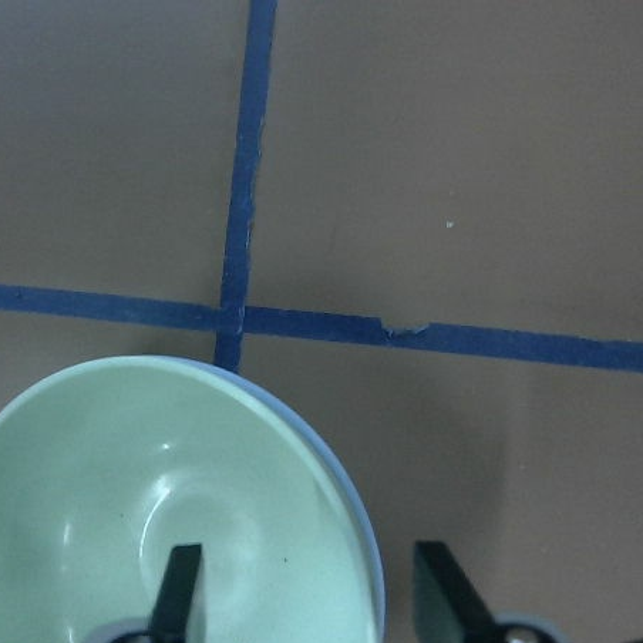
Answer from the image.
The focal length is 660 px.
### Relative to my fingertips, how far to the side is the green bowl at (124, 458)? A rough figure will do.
Left: 6 cm

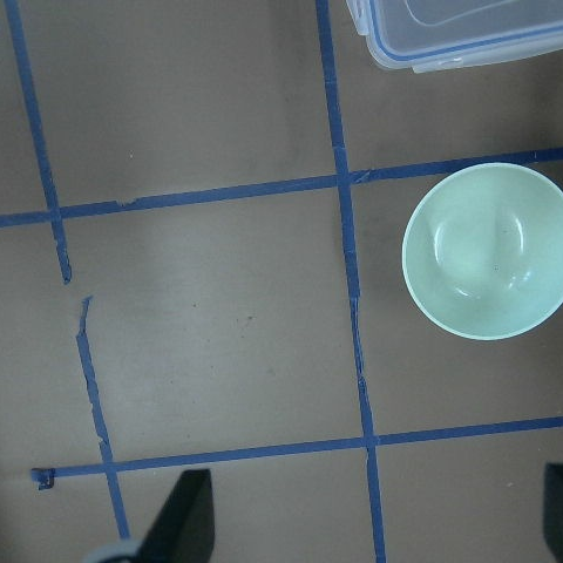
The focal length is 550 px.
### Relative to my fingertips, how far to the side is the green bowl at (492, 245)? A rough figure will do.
Right: 12 cm

